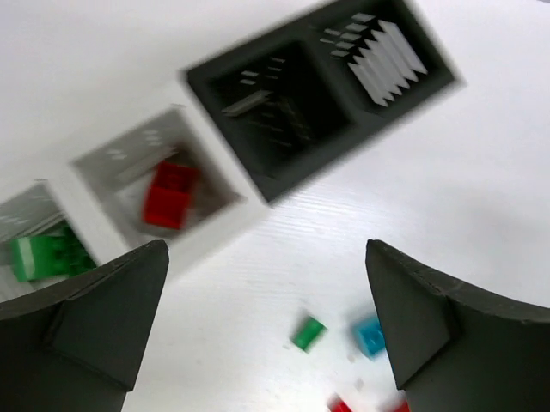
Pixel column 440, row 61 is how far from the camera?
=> About 26.5 centimeters
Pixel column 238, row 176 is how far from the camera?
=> About 21.9 centimeters
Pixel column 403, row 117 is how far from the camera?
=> About 25.1 centimeters
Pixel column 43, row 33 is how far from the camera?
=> About 33.1 centimeters
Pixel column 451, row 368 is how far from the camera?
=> About 7.8 centimeters
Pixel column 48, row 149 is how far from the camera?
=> About 19.7 centimeters
